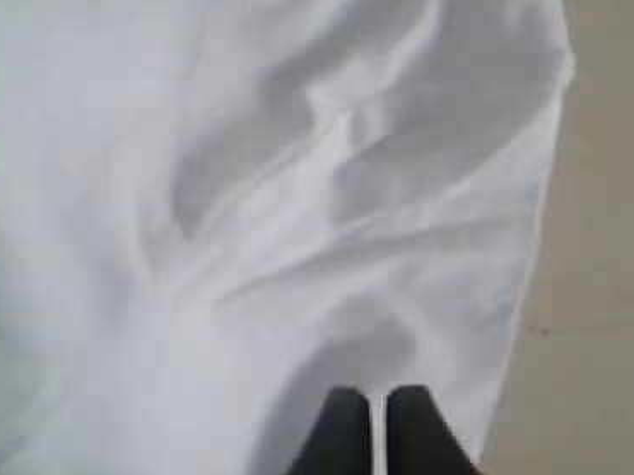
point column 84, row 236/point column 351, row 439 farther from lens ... Point column 84, row 236.
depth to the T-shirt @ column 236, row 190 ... 20.5 cm.
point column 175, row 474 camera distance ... 21.4 cm.
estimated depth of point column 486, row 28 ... 20.9 cm.
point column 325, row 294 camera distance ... 21.3 cm.
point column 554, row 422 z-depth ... 23.4 cm.
